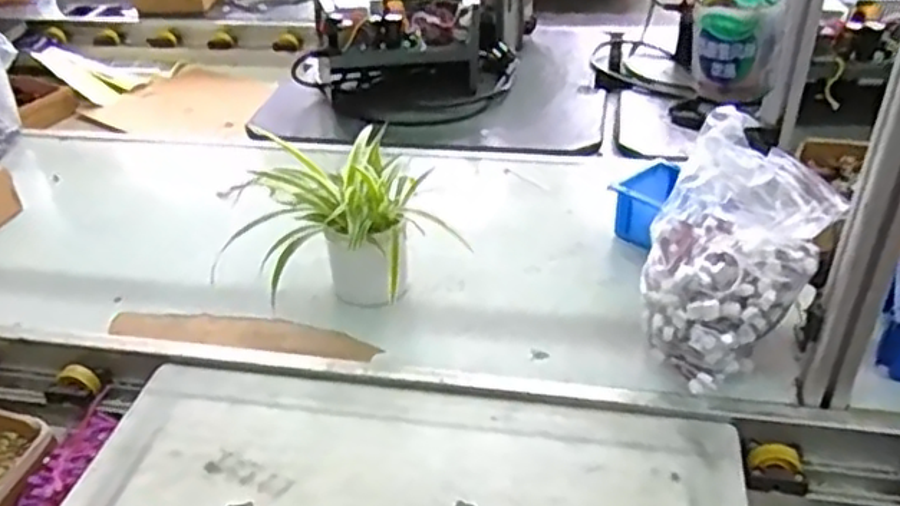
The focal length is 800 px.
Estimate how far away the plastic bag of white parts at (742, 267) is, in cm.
79.1
